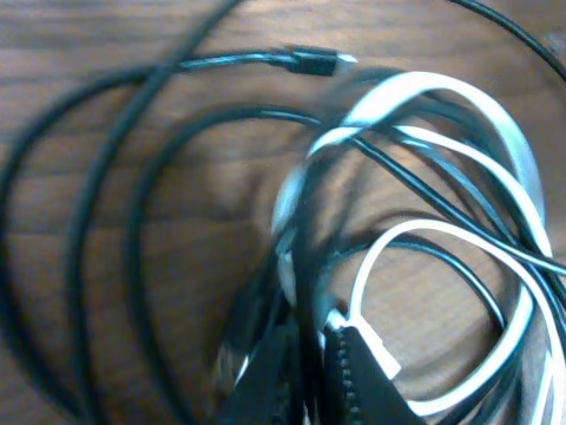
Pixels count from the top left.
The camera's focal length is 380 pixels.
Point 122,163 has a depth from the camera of 122 mm.
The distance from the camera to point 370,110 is 152 mm.
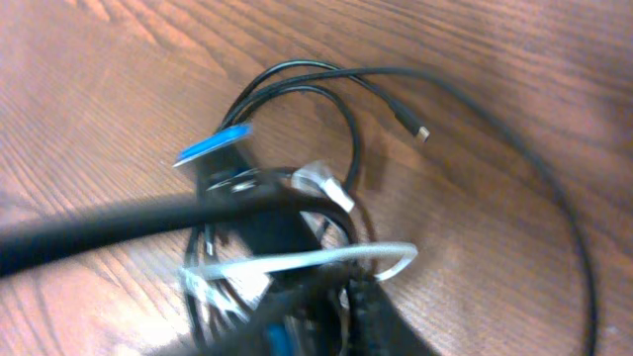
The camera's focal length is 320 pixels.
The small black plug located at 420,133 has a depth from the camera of 191 mm.
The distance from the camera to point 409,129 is 193 mm.
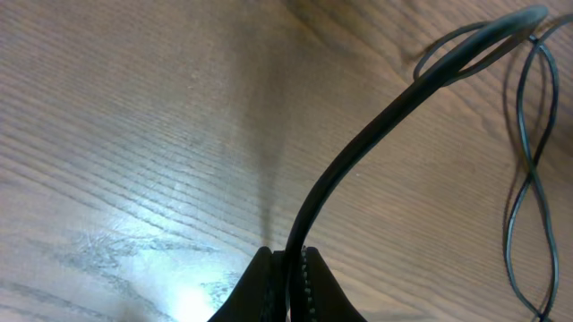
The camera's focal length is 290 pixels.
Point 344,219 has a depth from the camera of 249 mm.
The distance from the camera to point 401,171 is 254 mm.
